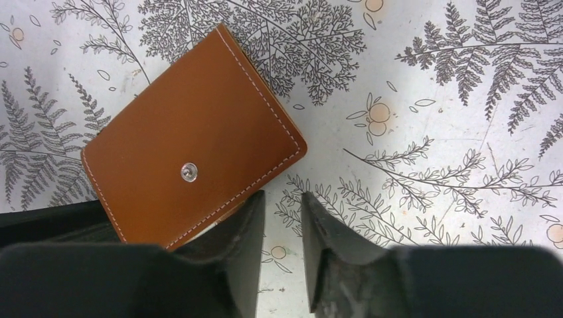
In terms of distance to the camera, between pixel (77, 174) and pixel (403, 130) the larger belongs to pixel (77, 174).
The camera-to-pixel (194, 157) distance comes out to 13.3 cm.
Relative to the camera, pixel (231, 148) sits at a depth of 12.8 cm.
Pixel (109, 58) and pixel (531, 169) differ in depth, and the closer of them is pixel (531, 169).
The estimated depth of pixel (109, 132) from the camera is 14.5 cm.
